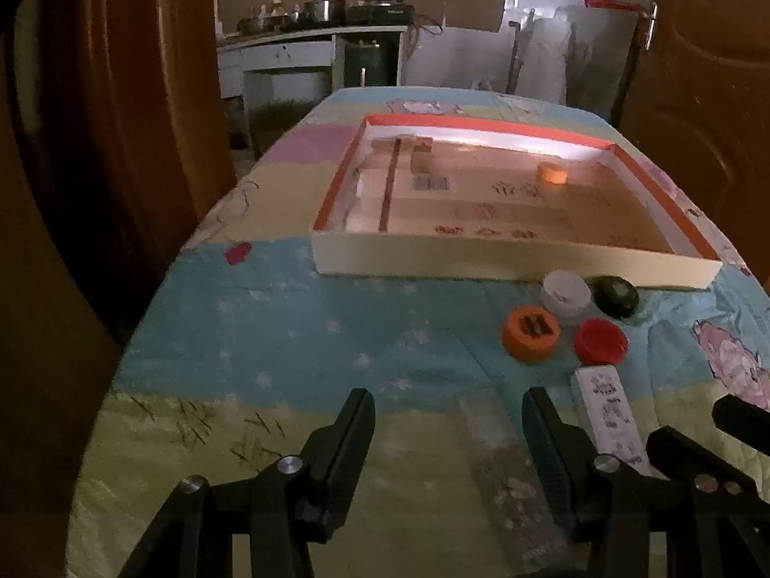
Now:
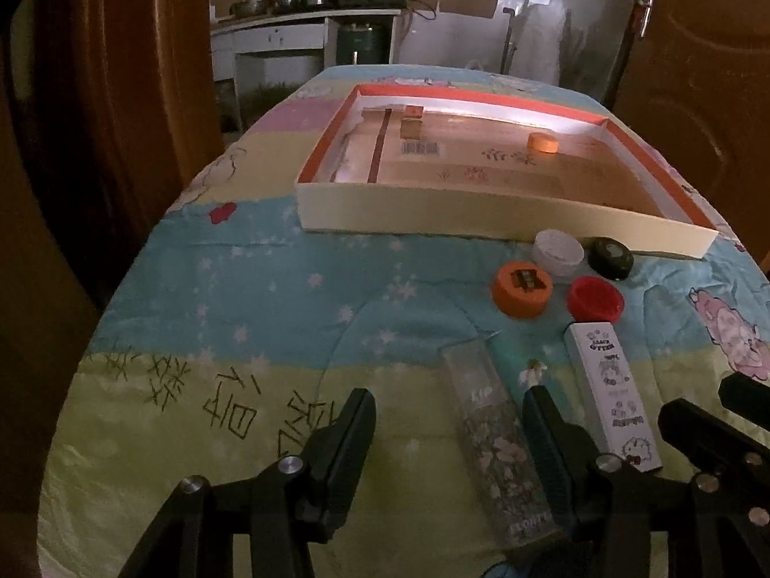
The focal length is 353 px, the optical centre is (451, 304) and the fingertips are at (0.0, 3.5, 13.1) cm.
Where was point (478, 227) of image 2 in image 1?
[489, 269]
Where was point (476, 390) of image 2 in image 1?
[489, 433]
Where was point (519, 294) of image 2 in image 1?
[527, 341]
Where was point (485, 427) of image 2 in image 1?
[499, 468]
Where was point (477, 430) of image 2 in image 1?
[492, 470]
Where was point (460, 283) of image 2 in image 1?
[472, 328]
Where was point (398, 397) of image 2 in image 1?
[415, 441]
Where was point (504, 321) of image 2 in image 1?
[513, 365]
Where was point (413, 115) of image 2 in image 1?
[423, 148]
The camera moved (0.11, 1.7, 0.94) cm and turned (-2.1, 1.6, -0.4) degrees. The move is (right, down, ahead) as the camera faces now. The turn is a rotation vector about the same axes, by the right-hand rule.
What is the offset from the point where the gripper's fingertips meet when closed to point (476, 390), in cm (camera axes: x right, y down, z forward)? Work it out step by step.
In image 1: (489, 433)
Lens distortion: too large to triangulate
Depth by eye ≈ 13.5 cm
Right of the camera = (x - centre x) * depth / focal length = (476 - 451) * 13.5 / 353 = 1.0 cm
Down from the camera = (y - centre y) * depth / focal length = (390 - 304) * 13.5 / 353 = 3.3 cm
Offset = (right, down, depth) - fingertips = (1.0, 3.3, 13.5) - (0.0, 3.5, 13.1) = (1.0, -0.2, 0.4) cm
Between the fingers? yes
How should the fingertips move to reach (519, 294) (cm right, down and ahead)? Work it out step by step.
In image 1: (527, 341)
Lens distortion: small
Without the rotation = (527, 341) rotated by (2.1, -1.6, 0.4) degrees = (516, 328)
Parallax in y = 328 - 294 = 34 px
Pixels from centre = 328 - 304 = 24 px
Depth = (focal length * move down - pixels from centre * move ahead) / parallax = (353 * 1.7 - 24 * 0.94) / 34 = (600.1 - 22.56) / 34 = 577.54 / 34 = 17.0 cm
Right of the camera = (x - centre x) * depth / focal length = (519 - 451) * 17.0 / 353 = 3.3 cm
Down from the camera = (y - centre y) * depth / focal length = (294 - 304) * 17.0 / 353 = -0.5 cm
Offset = (right, down, depth) - fingertips = (3.3, -0.5, 17.0) - (0.0, 3.5, 13.1) = (3.3, -4.0, 3.9) cm
Between the fingers? no
